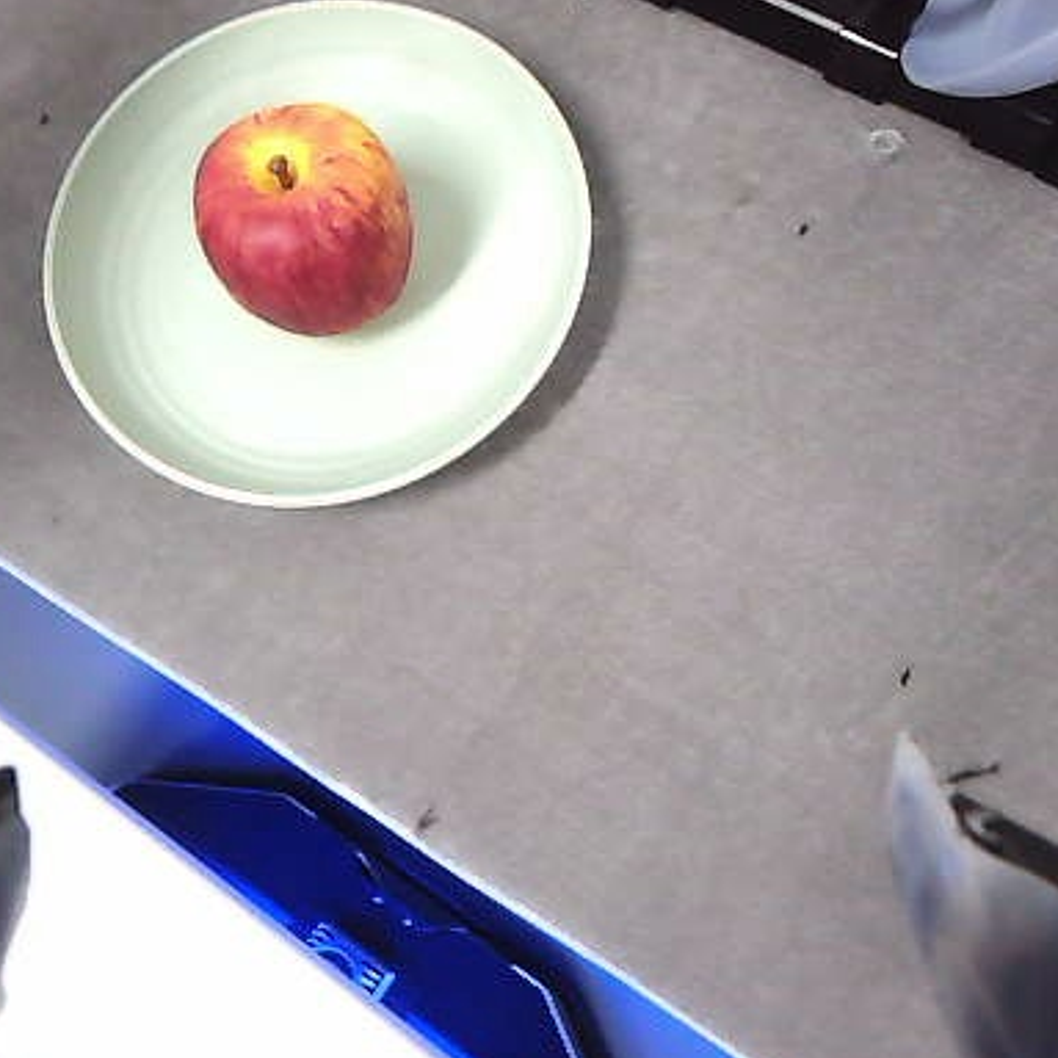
Tell me the width of the green plate in the real world. A rough figure will do.
Answer: 20 centimeters
To pick up the apple, how wide is it across? A rough figure will do.
Answer: 7 centimeters
